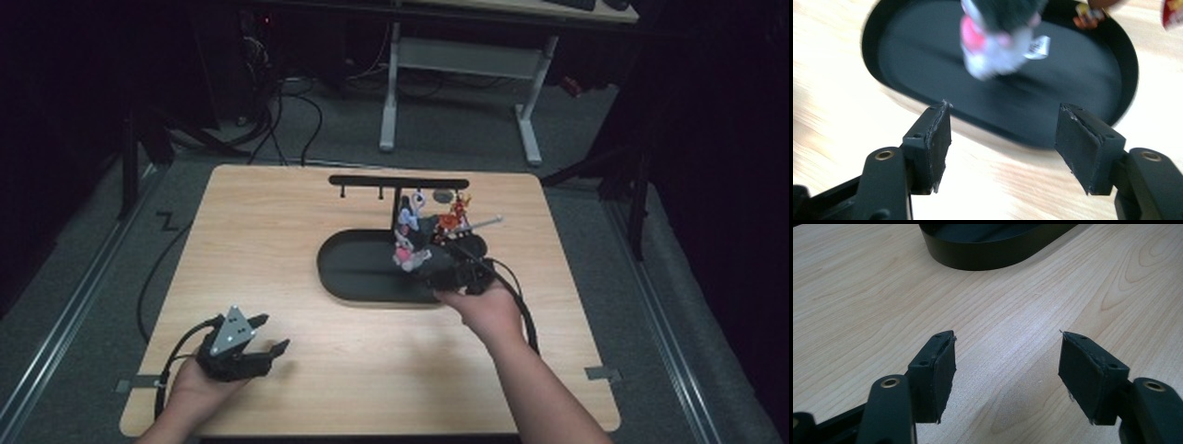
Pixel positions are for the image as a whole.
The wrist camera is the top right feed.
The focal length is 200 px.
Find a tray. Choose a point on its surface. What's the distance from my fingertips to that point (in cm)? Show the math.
Where the fingertips would meet: pixel (1003, 125), depth ≈ 11.2 cm
Tray: pixel (908, 69), depth ≈ 24.3 cm
Ahead = object depth - fingertip depth = 24.3 - 11.2 = 13.1 cm
Right of the fingertips ≈ -10.5 cm
Down from the fingertips ≈ -5.9 cm
Total distance = sqrt(ahead^2 + right^2 + down^2) = sqrt(13.1^2 + (-10.5)^2 + (-5.9)^2) = 17.8 cm
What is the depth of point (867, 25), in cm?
23.8
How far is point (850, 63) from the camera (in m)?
0.264
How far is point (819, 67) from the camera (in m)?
0.272
